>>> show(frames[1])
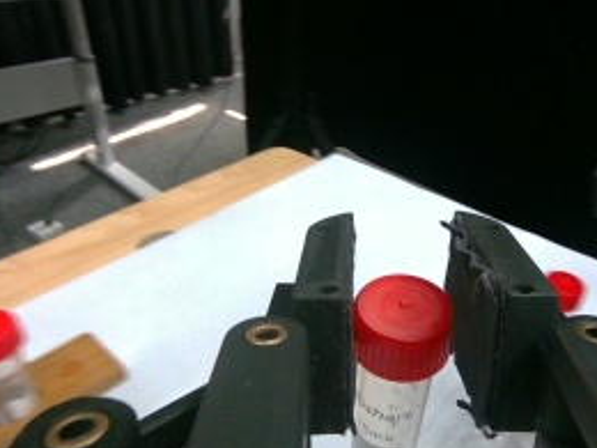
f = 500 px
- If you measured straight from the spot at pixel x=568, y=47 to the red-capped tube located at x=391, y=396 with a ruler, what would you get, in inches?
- approximately 38.4 inches
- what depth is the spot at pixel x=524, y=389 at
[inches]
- approximately 2.9 inches
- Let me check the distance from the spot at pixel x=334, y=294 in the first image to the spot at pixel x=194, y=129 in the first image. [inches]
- approximately 86.2 inches
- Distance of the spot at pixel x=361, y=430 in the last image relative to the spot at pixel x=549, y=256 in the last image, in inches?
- approximately 16.9 inches
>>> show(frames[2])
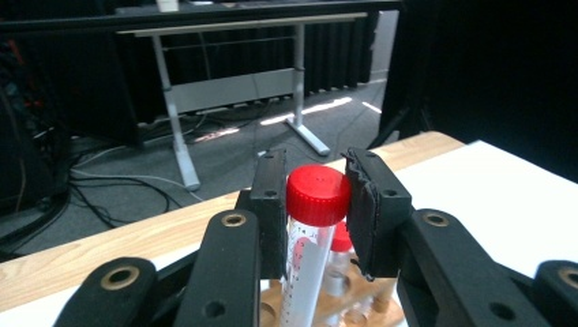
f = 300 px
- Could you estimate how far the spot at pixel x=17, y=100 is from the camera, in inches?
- approximately 54.8 inches
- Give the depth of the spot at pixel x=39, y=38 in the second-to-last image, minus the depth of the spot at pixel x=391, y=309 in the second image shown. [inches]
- 66.5 inches
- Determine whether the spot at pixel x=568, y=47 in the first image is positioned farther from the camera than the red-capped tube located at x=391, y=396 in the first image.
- yes
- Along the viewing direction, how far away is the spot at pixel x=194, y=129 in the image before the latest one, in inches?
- approximately 85.9 inches
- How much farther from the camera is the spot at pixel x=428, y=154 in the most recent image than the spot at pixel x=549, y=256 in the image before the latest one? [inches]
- 4.1 inches
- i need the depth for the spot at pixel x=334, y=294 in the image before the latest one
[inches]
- approximately 2.9 inches
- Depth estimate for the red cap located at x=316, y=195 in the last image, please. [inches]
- approximately 3.4 inches
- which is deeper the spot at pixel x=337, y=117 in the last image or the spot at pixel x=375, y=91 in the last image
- the spot at pixel x=375, y=91 in the last image
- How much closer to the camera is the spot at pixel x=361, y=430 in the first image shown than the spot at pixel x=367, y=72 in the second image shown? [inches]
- 97.9 inches
